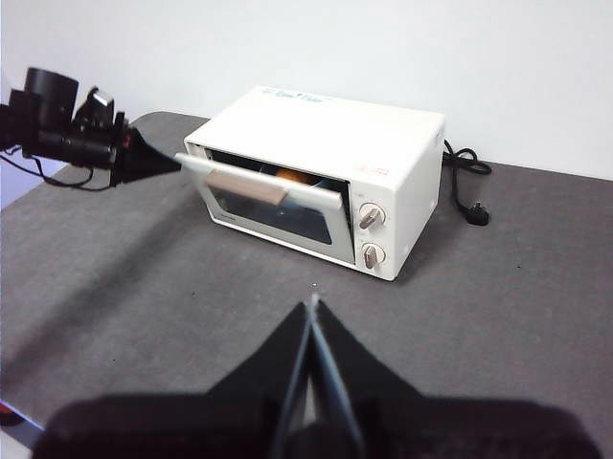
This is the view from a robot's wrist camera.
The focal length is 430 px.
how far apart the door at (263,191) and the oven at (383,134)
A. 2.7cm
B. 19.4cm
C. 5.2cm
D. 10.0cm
B
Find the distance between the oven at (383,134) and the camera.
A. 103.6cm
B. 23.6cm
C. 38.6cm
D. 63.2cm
D
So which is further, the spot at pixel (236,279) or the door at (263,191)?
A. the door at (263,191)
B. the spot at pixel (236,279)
B
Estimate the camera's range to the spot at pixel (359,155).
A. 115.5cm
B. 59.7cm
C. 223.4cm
B
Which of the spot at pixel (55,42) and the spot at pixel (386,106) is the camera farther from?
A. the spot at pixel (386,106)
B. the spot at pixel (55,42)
B
